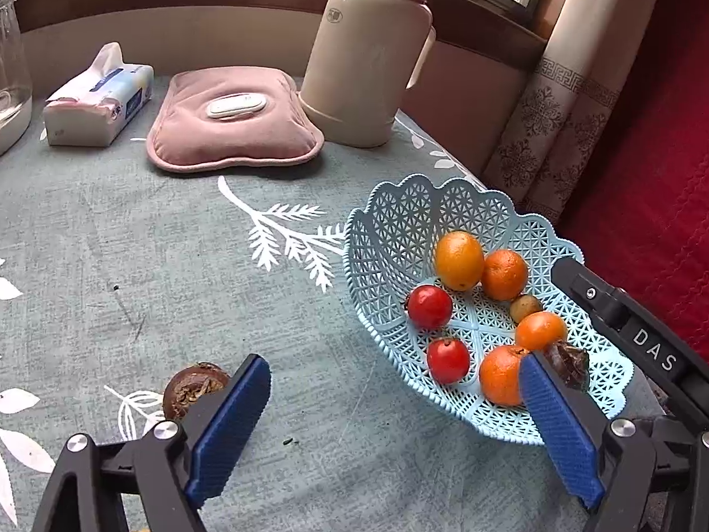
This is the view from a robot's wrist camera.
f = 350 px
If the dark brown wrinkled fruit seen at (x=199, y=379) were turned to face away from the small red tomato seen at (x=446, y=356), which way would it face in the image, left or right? Left
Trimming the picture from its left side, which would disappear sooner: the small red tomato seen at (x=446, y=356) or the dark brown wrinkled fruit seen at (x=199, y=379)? The dark brown wrinkled fruit
